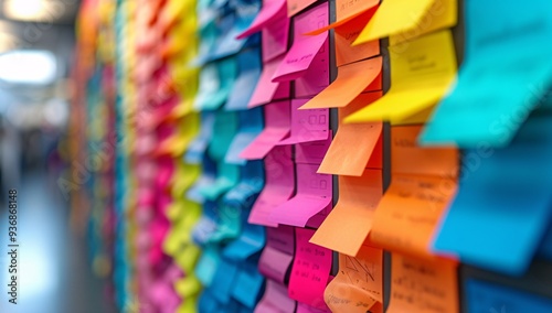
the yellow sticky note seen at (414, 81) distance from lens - 0.528m
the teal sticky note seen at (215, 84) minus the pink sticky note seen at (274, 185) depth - 0.146m
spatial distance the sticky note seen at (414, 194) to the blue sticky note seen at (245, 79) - 0.286m
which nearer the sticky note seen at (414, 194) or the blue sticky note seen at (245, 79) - the sticky note
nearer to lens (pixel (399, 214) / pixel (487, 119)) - pixel (487, 119)
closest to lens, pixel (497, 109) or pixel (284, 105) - pixel (497, 109)
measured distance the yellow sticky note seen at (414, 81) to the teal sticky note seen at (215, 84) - 0.361m
